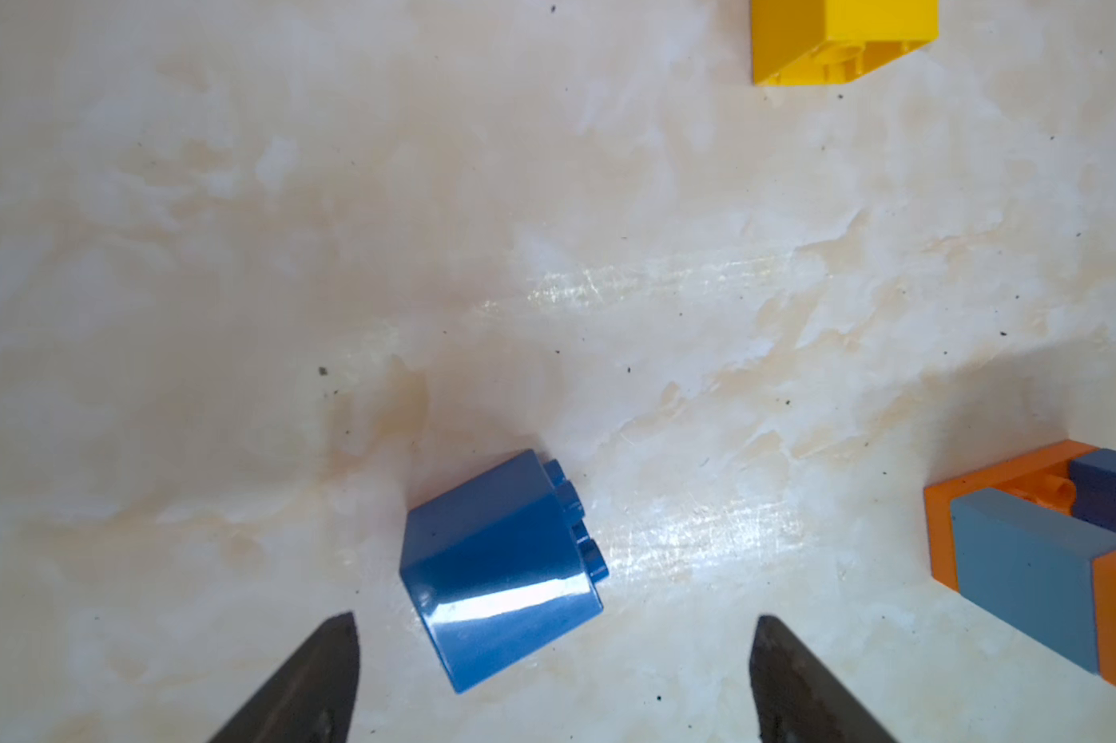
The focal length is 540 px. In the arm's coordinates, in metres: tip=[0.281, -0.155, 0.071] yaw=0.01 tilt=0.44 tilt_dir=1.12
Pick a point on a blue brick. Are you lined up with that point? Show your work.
Blue brick: pixel (498, 572)
Going straight down, the gripper lands at: (530, 564)
Gap right in the picture ≈ -0.007 m
Gap up in the picture ≈ -0.001 m
Picture right, in the arm's axes = (cos(yaw), sin(yaw)) = (cos(0.01), sin(0.01)) = (1.000, 0.010)
Picture up, in the arm's axes = (-sin(yaw), cos(yaw)) = (-0.010, 1.000)
Move = gap right × picture right + gap up × picture up = -0.007 × (1.000, 0.010) + (-0.001) × (-0.010, 1.000) = (-0.007, -0.001) m
New position = tip + move = (0.281, -0.155) + (-0.007, -0.001) = (0.274, -0.156) m
Distance to move = √((-0.007)² + (-0.001)²) = 0.007 m
Lined up (within 0.02 m)? 0.007 < 0.02, so yes
